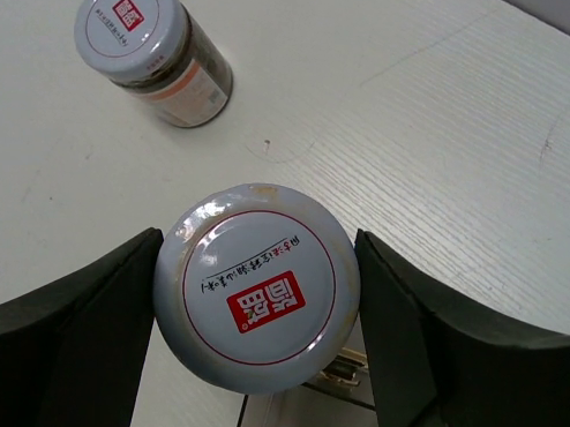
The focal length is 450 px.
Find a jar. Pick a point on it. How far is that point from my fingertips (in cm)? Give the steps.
Where the fingertips would meet: at (260, 240), depth ≈ 14.9 cm
Jar: at (136, 34), depth ≈ 23.7 cm
Forward = object depth − fingertip depth = 23.7 − 14.9 = 8.8 cm
Right of the fingertips ≈ -6.9 cm
Down from the fingertips ≈ -9.9 cm
Distance = √(forward² + right² + down²) = √(8.8² + (-6.9)² + (-9.9)²) = 14.9 cm
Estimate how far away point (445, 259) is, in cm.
27.0
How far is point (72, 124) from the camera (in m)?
0.353
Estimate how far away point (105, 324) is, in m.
0.097
